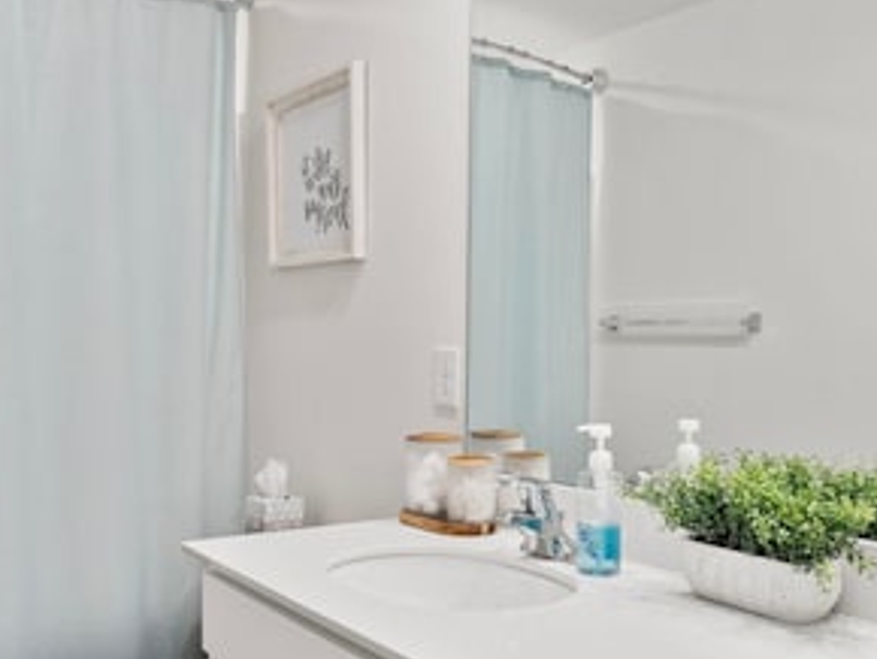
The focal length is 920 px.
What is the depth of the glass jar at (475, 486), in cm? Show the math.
Endpoints: (479, 454), (479, 530)
Physical size ≈ 14.1 cm
Size in pixels = 530 − 454 = 76 px
Distance = focal length × physical size ÷ size in pixels = 920 × 14.1 ÷ 76 = 170.7 cm
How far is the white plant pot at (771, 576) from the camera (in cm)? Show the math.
Endpoints: (682, 573), (842, 595)
Physical size ≈ 20.6 cm
Size in pixels = √((842 − 682)² + (595 − 573)²) = 162 px
Distance = focal length × physical size ÷ size in pixels = 920 × 20.6 ÷ 162 = 117.0 cm
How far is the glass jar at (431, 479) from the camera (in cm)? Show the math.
Endpoints: (433, 431), (428, 516)
Physical size ≈ 16.7 cm
Size in pixels = √((433 − 428)² + (516 − 431)²) = 85 px
Distance = focal length × physical size ÷ size in pixels = 920 × 16.7 ÷ 85 = 180.8 cm
